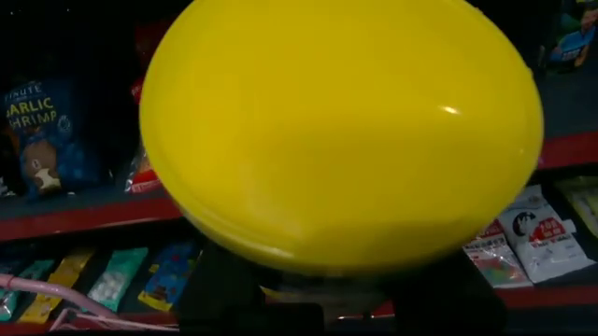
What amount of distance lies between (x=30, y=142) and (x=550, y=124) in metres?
0.916

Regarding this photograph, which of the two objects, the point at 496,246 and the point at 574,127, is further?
the point at 496,246

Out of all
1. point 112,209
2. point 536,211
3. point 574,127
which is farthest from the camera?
point 536,211

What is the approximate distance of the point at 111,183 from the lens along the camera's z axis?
620mm

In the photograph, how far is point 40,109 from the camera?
59.2 centimetres

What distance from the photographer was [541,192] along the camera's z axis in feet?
2.545

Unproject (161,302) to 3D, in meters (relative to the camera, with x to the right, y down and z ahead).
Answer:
(-0.408, 0.370, 0.867)

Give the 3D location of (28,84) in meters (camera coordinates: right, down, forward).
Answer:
(-0.563, -0.189, 0.607)

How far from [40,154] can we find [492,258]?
997 mm

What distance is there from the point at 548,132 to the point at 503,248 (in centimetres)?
38.8

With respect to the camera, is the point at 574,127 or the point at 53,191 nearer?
the point at 574,127

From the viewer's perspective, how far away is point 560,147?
396 mm

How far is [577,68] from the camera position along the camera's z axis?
510mm

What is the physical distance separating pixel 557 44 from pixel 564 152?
0.226 metres

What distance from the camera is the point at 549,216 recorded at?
0.716 meters

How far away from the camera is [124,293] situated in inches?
35.63

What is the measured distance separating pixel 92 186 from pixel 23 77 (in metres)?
0.282

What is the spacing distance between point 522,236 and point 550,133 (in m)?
0.399

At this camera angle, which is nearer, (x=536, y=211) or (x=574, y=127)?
(x=574, y=127)

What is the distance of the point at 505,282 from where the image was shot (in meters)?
0.663

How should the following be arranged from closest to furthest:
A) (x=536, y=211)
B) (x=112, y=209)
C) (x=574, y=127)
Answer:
(x=574, y=127)
(x=112, y=209)
(x=536, y=211)

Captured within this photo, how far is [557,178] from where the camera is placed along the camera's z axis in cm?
79.8

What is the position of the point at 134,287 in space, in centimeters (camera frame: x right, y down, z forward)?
(-52.0, 34.6, 92.4)
